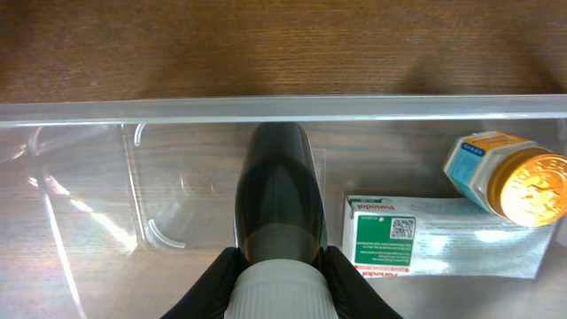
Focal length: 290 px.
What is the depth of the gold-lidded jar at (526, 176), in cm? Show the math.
True size ≈ 4.1 cm
Edges: (526, 148), (526, 226)
Size in the image = 226 - 148 = 78 px
Distance = focal length · true size / size in the image = 290 · 4.1 / 78 = 15.2 cm
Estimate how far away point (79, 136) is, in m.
0.186
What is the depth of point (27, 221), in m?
0.205
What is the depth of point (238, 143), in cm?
18.9
